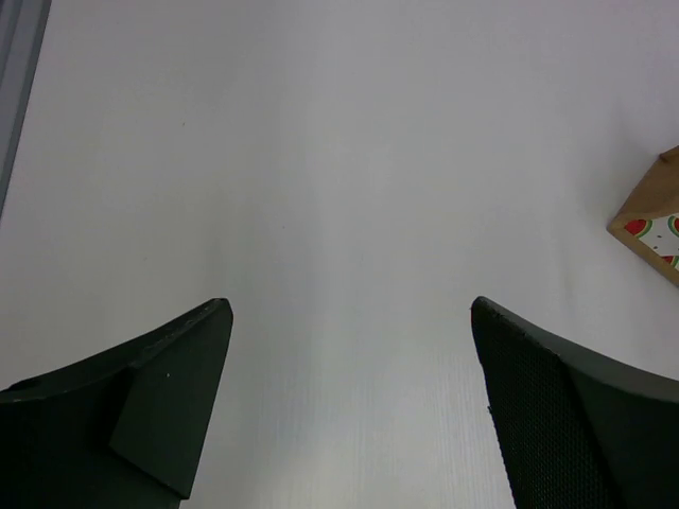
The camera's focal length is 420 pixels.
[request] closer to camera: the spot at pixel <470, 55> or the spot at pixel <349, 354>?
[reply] the spot at pixel <349, 354>
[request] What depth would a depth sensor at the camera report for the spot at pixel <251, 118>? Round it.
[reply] 0.46 m
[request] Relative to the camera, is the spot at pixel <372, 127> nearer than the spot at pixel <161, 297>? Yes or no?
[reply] no
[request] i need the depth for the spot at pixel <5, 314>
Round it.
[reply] 0.38 m
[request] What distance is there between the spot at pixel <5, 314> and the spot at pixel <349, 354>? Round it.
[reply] 0.32 m
